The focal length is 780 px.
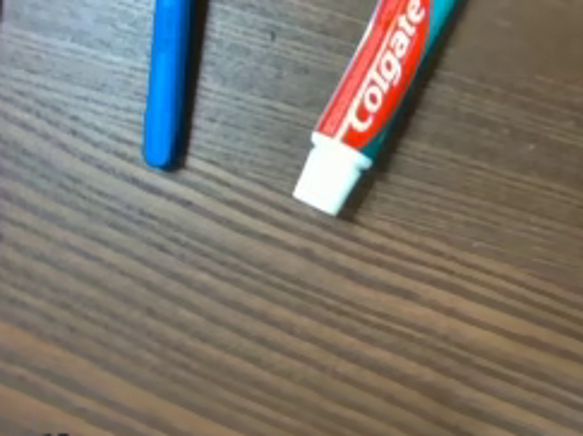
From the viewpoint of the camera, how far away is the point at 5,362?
11.45 inches

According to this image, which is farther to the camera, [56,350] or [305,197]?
[56,350]

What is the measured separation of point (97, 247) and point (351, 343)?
0.093 m

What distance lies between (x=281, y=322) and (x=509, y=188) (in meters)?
0.092

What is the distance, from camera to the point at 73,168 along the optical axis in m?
0.285

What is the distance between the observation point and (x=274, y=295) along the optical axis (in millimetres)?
276

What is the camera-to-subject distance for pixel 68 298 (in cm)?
28.7

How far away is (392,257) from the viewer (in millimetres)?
270

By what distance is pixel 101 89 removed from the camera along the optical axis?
0.927 ft

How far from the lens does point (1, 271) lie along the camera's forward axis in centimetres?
29.0

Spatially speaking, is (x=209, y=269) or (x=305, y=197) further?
(x=209, y=269)

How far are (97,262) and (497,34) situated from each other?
0.158 metres

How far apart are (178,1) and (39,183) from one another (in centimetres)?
7.9

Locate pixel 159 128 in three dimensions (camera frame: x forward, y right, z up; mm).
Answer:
(271, -42, 30)

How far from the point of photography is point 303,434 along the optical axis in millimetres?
277

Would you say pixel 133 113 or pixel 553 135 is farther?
pixel 133 113

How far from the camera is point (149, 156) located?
0.273m

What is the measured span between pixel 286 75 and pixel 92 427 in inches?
5.44

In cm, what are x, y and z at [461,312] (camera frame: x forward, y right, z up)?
(26.7, 5.9, -3.3)

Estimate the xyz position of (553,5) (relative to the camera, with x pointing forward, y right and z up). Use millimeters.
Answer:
(259, 91, 74)

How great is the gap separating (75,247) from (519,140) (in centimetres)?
15.7
